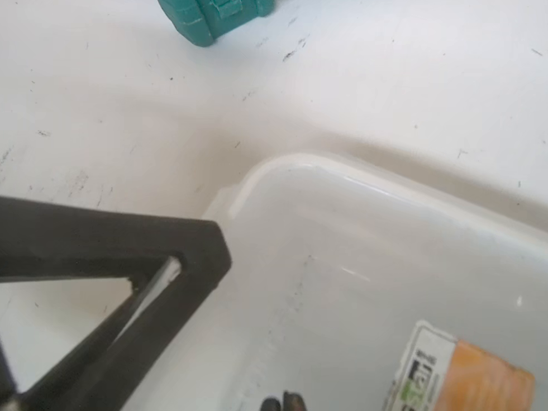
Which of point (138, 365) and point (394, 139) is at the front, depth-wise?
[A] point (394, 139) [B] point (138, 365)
B
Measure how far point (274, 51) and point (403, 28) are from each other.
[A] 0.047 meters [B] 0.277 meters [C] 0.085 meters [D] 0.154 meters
C
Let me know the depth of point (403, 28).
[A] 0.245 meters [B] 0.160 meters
A
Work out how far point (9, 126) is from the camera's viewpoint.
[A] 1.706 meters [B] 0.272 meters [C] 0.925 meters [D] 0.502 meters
B
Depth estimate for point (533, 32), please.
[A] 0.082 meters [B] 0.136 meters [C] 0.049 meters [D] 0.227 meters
D
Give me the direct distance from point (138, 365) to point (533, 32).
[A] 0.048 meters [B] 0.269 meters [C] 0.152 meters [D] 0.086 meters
B
